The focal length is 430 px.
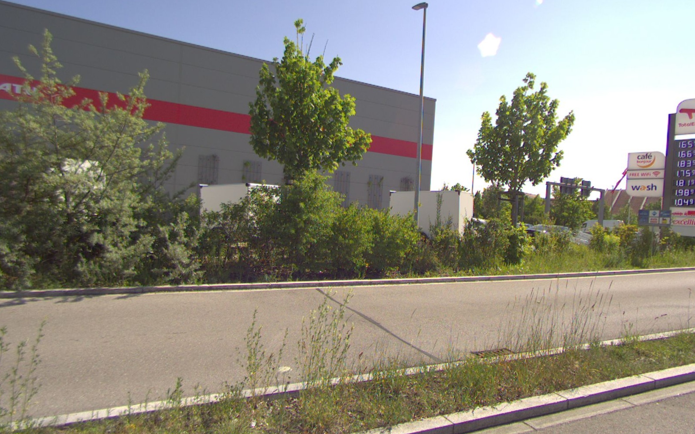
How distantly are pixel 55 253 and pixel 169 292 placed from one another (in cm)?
224

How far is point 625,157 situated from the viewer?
19118 mm

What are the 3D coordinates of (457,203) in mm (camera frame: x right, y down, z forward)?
(4241, -508, 16746)

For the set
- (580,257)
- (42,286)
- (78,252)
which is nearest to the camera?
(42,286)

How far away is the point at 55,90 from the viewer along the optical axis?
7.45 meters

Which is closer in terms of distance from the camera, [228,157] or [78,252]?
[78,252]

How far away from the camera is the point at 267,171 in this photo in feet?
79.9

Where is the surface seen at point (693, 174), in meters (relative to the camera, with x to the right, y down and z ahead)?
(13.82, -1.62, 17.36)

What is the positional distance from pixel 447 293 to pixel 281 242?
11.3 feet

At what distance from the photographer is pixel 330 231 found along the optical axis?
896cm

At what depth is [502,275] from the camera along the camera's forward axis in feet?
31.5

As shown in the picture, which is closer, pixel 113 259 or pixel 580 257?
pixel 113 259

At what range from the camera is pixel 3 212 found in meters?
7.91

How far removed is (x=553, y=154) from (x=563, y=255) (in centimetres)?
292

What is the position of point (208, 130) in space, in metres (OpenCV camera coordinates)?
(-7.41, -4.46, 22.82)

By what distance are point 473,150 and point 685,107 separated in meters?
10.8

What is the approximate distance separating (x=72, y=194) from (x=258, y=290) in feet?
13.1

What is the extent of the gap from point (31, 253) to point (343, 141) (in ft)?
20.2

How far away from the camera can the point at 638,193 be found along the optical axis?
1870cm

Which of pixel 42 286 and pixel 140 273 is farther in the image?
pixel 140 273

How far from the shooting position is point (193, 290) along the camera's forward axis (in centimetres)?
685

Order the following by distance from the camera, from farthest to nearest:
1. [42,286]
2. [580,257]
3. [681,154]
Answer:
1. [681,154]
2. [580,257]
3. [42,286]

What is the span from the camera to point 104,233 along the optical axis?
723 centimetres
